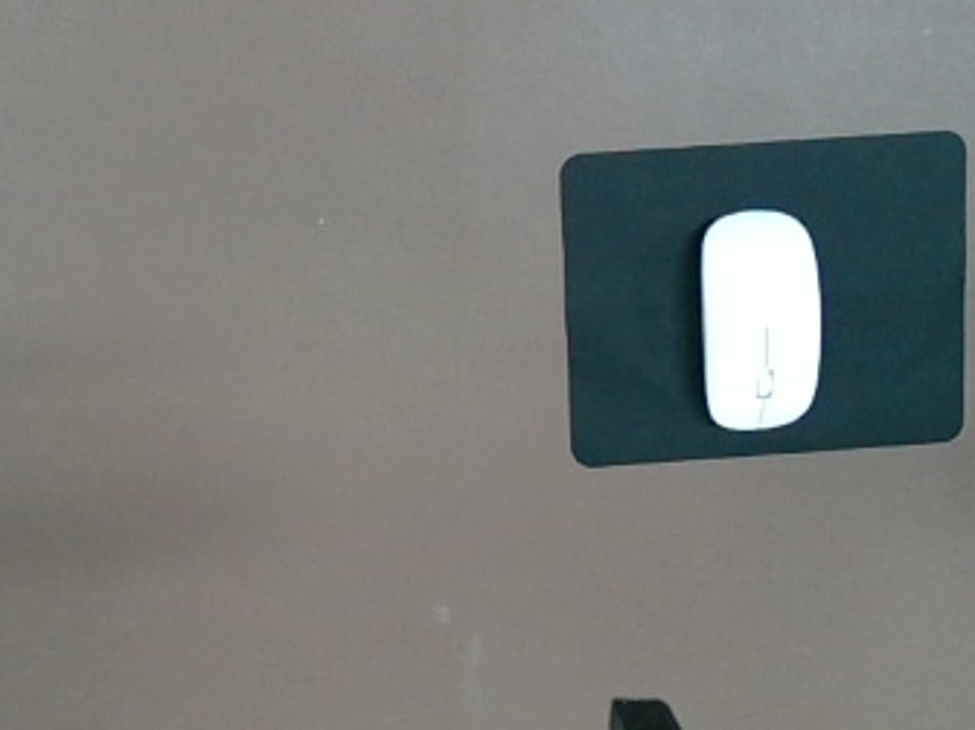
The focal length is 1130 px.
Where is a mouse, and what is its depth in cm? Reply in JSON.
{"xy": [761, 283], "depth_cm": 56.6}
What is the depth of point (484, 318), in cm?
57.7
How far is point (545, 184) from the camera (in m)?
0.567
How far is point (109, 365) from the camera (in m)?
0.576
